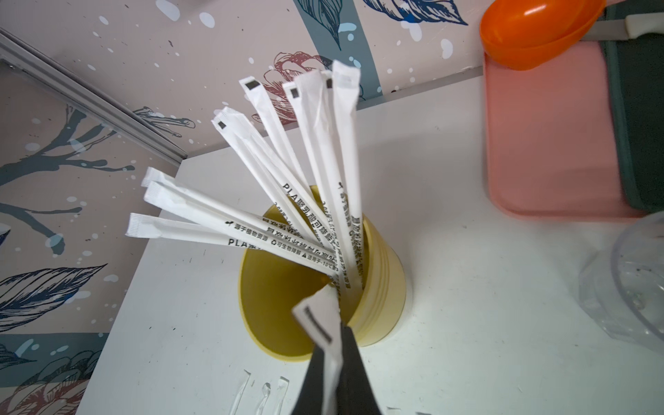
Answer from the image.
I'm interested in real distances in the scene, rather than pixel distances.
(1) How far do you reckon the point at (232, 384) is from the point at (314, 258)?
Solution: 261 millimetres.
(2) depth from camera for the point at (482, 186)
Solution: 281 millimetres.
(3) Would the point at (120, 321) be more than 410 millimetres from the camera in this shot? (Y/N)
Solution: Y.
(4) If I'm looking through this camera, how far away is the point at (314, 258)?
Solution: 206 millimetres.
(5) Looking at this photo, what's the depth of the point at (554, 331)?
Solution: 207 millimetres.
(6) Work out how far the point at (232, 384) is from the camera's viewpoint.
Solution: 329 millimetres.
(7) Which of these two is further from the camera: the point at (303, 55), the point at (160, 268)?
Solution: The point at (160, 268).
